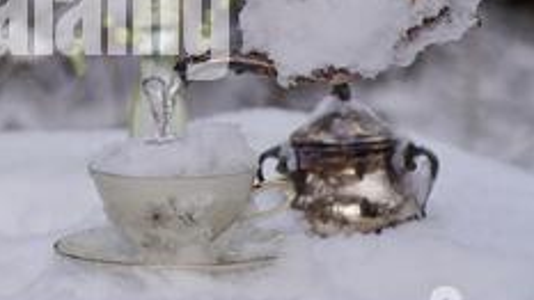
depth to the teacup saucer = 1.6 meters
the white teacup observed depth = 1.6 meters
pixel (159, 37) to the teacup saucer at (216, 259) straight line = 0.5 meters
range to pixel (143, 257) = 1.6 meters
pixel (214, 166) depth = 1.6 meters
pixel (159, 37) range from camera = 2.0 meters
direct distance pixel (81, 198)–pixel (214, 166) = 0.3 meters
